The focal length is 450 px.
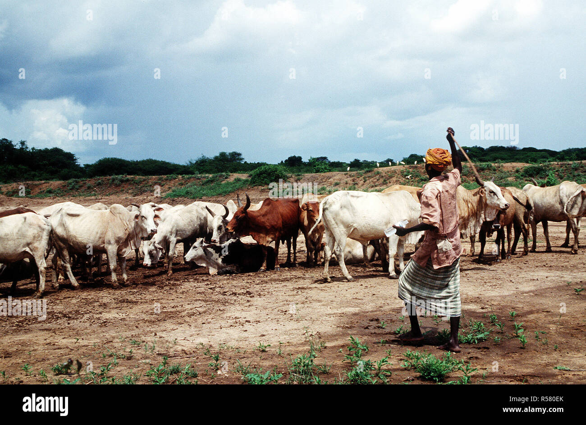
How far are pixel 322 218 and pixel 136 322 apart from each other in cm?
463

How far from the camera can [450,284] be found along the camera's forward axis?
198 inches

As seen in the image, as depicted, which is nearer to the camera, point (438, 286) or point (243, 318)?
point (438, 286)

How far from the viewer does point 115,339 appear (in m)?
6.25

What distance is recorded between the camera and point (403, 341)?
5398mm

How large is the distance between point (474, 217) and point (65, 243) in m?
9.86

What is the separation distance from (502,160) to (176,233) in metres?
42.9

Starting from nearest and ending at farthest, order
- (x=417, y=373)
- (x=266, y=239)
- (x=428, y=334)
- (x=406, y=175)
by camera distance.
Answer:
1. (x=417, y=373)
2. (x=428, y=334)
3. (x=266, y=239)
4. (x=406, y=175)

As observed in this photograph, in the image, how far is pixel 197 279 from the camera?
1121 cm

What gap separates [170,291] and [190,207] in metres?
4.00

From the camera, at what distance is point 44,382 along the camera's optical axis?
4.66 m

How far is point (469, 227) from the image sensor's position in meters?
11.5

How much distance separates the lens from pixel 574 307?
6.81 meters

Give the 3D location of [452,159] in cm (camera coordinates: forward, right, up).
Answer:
(534, 188, 62)

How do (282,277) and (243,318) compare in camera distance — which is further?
(282,277)

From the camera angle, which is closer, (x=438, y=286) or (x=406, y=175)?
(x=438, y=286)

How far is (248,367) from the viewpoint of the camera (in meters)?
4.65

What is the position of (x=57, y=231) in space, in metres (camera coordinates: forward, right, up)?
(10.16, -5.28, -0.42)

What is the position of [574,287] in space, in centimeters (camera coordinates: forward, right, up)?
(820, 509, -135)

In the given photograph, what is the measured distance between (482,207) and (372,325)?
6.42 metres

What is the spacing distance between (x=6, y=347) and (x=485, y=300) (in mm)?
7244

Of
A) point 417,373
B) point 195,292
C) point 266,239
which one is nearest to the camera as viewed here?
point 417,373

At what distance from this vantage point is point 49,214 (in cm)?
1158
